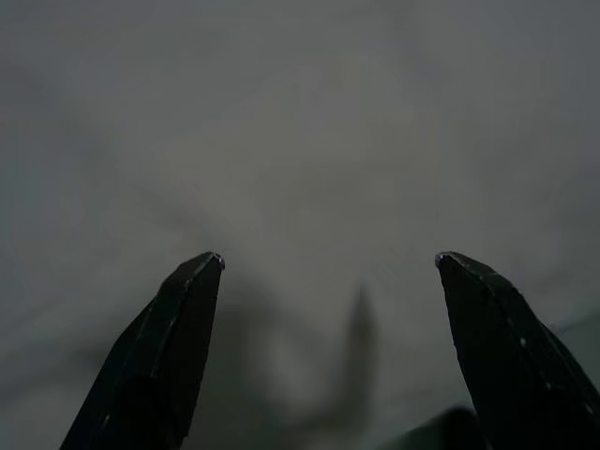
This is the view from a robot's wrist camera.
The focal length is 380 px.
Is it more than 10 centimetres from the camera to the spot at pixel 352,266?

yes

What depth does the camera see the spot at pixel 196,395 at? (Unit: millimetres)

85 millimetres

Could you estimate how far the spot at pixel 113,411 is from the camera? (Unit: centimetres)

6.1 centimetres

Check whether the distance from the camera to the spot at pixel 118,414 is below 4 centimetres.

no

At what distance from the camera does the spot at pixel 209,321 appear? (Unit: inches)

3.9 inches

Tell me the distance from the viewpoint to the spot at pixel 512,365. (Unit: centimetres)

7.3 centimetres

